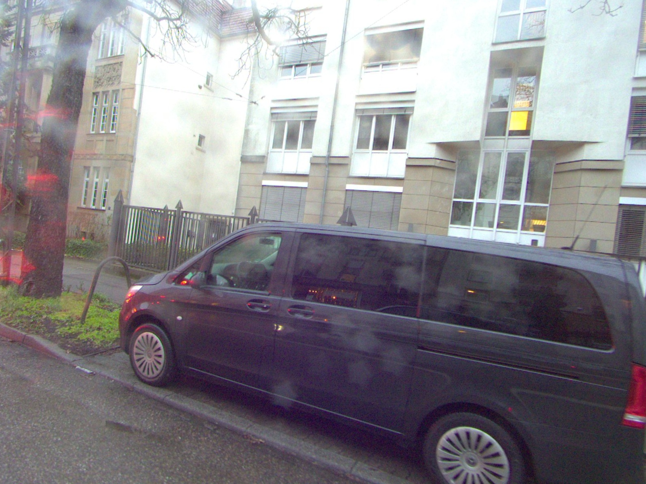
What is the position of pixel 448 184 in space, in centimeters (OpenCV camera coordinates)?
(428, -188, 1401)

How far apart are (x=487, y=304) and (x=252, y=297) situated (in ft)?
6.41

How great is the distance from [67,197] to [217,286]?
452cm

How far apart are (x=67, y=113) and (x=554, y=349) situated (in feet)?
24.8

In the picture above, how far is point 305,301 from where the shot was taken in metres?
3.39

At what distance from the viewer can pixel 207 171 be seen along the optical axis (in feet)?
83.9

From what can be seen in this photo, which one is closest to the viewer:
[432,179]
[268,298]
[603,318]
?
[603,318]

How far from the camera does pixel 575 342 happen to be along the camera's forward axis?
2638mm

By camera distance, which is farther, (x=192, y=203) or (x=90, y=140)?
(x=192, y=203)

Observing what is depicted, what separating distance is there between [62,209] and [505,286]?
6868 millimetres

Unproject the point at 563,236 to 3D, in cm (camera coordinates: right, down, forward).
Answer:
(717, -14, 1238)

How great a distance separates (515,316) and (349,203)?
490 inches

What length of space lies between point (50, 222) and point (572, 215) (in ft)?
43.5

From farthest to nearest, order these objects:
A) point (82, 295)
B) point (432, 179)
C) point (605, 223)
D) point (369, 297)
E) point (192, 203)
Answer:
point (192, 203) → point (432, 179) → point (605, 223) → point (82, 295) → point (369, 297)

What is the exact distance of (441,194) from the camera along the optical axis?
1394 centimetres

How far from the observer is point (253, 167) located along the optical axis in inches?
663

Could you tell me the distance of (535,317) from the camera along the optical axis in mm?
2701

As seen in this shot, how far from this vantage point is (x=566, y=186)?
41.0 feet

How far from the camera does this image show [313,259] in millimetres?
3462

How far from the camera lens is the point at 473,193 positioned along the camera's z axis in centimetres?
1468

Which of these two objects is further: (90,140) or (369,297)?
(90,140)

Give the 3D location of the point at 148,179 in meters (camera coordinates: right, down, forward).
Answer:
(-9.65, -3.32, 21.59)

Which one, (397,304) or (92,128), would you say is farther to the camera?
(92,128)
